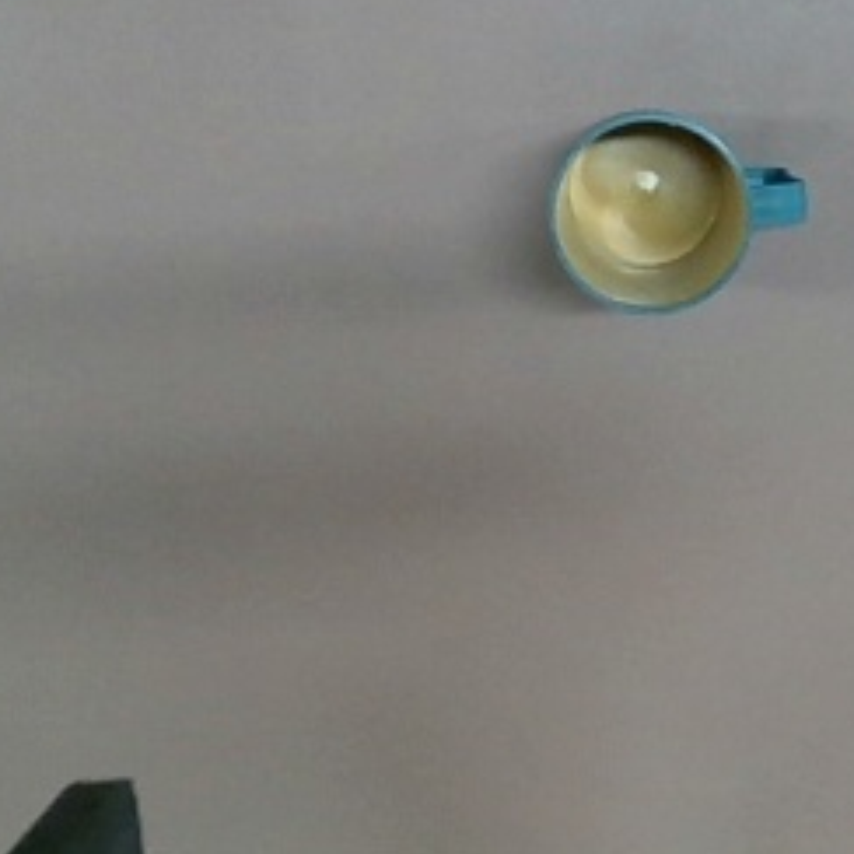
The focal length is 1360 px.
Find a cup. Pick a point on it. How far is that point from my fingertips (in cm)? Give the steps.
Where the fingertips would meet: pixel (542, 799), depth ≈ 16.4 cm
Cup: pixel (659, 211), depth ≈ 63.3 cm
Ahead = object depth − fingertip depth = 63.3 − 16.4 = 46.9 cm
Right of the fingertips ≈ 2.4 cm
Down from the fingertips ≈ -10.4 cm
Distance = √(ahead² + right² + down²) = √(46.9² + 2.4² + (-10.4)²) = 48.1 cm
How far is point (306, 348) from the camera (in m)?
0.654
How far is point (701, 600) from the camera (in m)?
0.677
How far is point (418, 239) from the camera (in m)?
0.644
